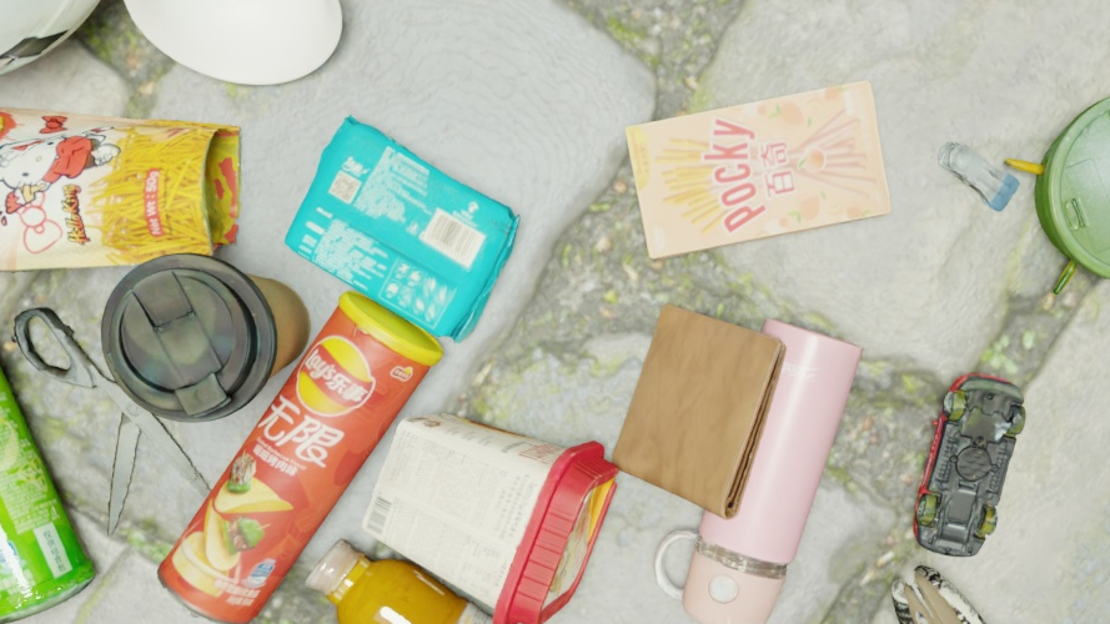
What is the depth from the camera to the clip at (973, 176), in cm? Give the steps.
Edges: (945, 143), (1011, 199)
True span parallel to the image plane ≈ 5.5 cm
Span in the image = √((1011 − 945)² + (199 − 143)²) = 87 px
Focal length ≈ 1150 px
Distance from the camera = focal length × true span ÷ span in the image = 1150 × 5.5 ÷ 87 = 72.7 cm
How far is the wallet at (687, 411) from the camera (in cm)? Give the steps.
Edges: (729, 323), (672, 494)
True span parallel to the image plane ≈ 11.3 cm
Span in the image = √((729 − 672)² + (494 − 323)²) = 180 px
Distance from the camera = focal length × true span ÷ span in the image = 1150 × 11.3 ÷ 180 = 72.2 cm
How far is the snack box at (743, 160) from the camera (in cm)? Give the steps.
Edges: (635, 190), (881, 143)
True span parallel to the image plane ≈ 15.8 cm
Span in the image = √((881 − 635)² + (190 − 143)²) = 250 px
Distance from the camera = focal length × true span ÷ span in the image = 1150 × 15.8 ÷ 250 = 72.7 cm
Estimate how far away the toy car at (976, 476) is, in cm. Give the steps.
Edges: (993, 376), (942, 555)
True span parallel to the image plane ≈ 12.1 cm
Span in the image = √((993 − 942)² + (555 − 376)²) = 186 px
Distance from the camera = focal length × true span ÷ span in the image = 1150 × 12.1 ÷ 186 = 74.8 cm
